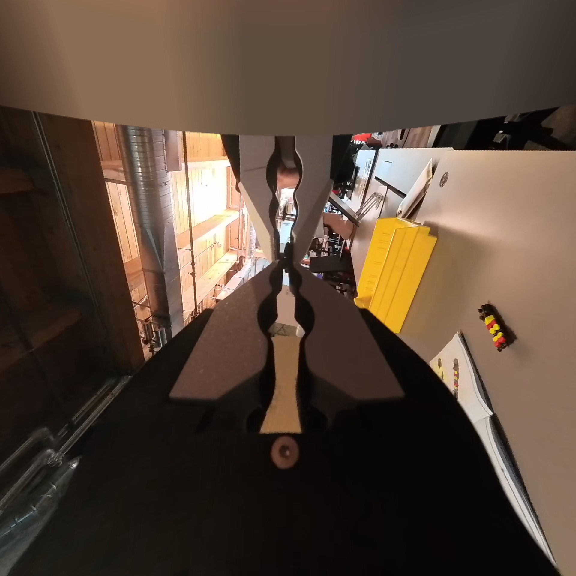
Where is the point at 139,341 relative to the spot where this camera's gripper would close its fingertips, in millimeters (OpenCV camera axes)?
(-1859, 681, 2870)

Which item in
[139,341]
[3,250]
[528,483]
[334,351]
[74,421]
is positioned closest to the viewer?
[334,351]

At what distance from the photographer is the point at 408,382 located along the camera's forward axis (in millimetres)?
69

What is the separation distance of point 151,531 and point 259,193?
0.517ft

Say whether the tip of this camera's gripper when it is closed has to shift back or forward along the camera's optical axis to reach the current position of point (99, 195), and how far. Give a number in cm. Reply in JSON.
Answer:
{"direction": "forward", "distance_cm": 196.1}

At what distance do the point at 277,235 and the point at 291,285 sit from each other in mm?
45

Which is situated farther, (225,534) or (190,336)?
(190,336)

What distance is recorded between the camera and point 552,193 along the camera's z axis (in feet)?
0.980

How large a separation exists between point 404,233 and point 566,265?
31.1 cm

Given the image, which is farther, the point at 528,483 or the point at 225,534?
the point at 528,483

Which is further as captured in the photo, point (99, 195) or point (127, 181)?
point (127, 181)

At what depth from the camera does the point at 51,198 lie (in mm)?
2030

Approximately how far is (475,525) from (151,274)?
321.6 cm

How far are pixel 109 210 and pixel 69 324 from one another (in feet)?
3.864

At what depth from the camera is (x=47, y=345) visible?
2.474 metres

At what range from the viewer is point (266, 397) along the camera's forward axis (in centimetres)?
7.7

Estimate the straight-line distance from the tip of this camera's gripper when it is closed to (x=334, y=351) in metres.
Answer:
0.084

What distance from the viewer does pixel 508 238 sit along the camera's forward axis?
0.355 metres

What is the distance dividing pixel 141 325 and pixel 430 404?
3.852m

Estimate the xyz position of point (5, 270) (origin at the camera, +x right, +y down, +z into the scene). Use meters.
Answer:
(-2.360, -0.144, 2.019)

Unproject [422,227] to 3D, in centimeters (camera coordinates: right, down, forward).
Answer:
(30.6, -13.8, 54.9)

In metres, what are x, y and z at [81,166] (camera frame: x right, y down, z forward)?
(-1.652, -0.970, 1.936)

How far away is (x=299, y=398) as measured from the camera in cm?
63.2

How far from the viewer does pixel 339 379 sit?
69mm

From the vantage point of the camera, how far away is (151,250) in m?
2.618

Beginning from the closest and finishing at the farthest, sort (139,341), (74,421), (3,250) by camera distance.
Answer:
(3,250) < (74,421) < (139,341)

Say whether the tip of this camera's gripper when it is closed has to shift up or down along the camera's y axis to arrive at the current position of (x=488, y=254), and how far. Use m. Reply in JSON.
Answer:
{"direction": "up", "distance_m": 0.039}
